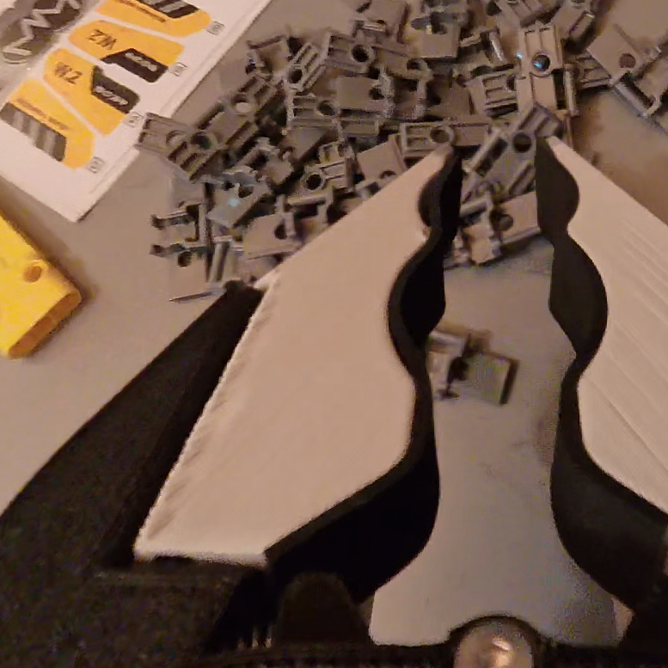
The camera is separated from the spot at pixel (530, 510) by one hundred sixty-four millimetres.
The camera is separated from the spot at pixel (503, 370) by one hundred seventy millimetres.
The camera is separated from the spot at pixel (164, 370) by ninety-two millimetres.
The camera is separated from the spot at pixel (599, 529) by seventy-one millimetres.
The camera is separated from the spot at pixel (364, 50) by one hundred ninety-six millimetres.
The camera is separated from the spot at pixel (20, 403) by two hundred fifteen millimetres.
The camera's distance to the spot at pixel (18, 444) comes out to two hundred twelve millimetres.
